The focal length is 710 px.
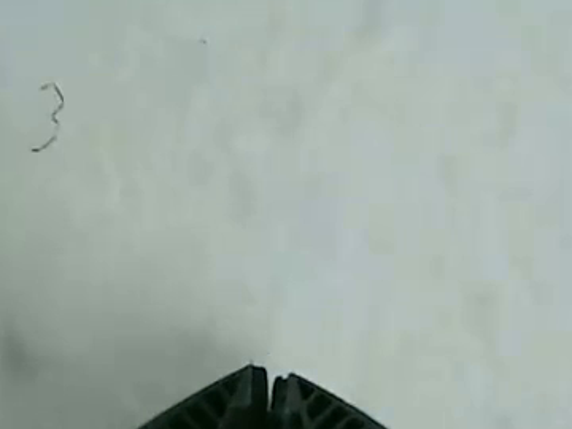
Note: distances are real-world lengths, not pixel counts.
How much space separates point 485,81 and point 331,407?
0.319ft

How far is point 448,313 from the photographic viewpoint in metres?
0.17

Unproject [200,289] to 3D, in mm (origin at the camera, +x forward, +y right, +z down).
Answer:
(160, -19, 17)

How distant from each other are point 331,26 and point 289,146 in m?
0.03

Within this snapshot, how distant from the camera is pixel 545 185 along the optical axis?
0.17 m

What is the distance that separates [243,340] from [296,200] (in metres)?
0.03

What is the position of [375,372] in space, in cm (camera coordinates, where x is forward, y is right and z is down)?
(16.3, 2.1, 3.7)

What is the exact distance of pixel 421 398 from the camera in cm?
16.4

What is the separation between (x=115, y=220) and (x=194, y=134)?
26 mm

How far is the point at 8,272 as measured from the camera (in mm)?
155

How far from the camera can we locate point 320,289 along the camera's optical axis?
0.536ft

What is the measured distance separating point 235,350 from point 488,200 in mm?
70

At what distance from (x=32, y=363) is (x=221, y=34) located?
8.4 cm

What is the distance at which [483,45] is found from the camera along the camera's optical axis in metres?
0.18

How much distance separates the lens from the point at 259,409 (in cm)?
12.6

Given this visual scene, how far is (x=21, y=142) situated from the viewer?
159 millimetres

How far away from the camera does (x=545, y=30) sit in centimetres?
17.9

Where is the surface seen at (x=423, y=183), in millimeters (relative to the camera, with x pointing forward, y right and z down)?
(170, 33, -7)
